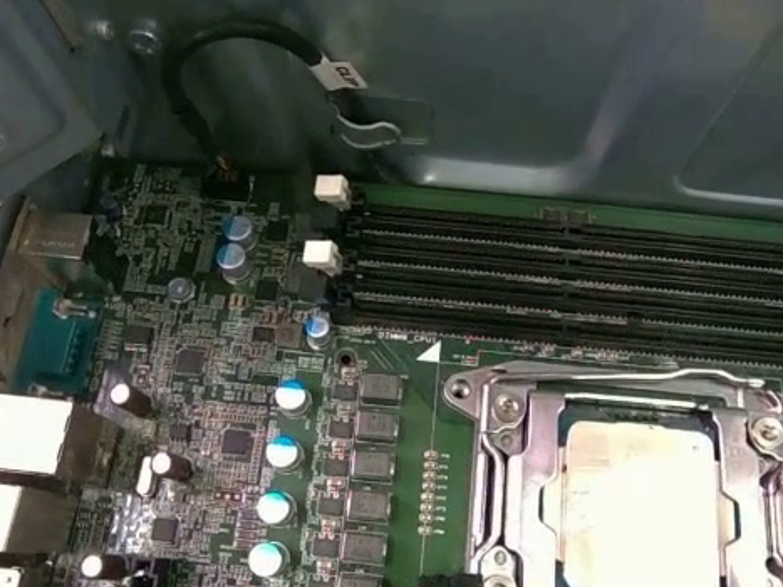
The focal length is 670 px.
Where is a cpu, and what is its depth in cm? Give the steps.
Location: (637, 514)
Edge pixels: (541, 510), (717, 516)
Apparent size = sqrt((717 - 541)^2 + (516 - 510)^2) = 176 px
Physical size: about 4.5 cm
Depth = focal length * physical size / apparent size = 670 * 4.5 / 176 = 17.1 cm
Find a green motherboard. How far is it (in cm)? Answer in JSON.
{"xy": [193, 369], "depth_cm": 18.4}
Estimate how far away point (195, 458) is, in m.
0.18
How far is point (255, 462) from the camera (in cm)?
17.7
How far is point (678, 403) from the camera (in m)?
0.18
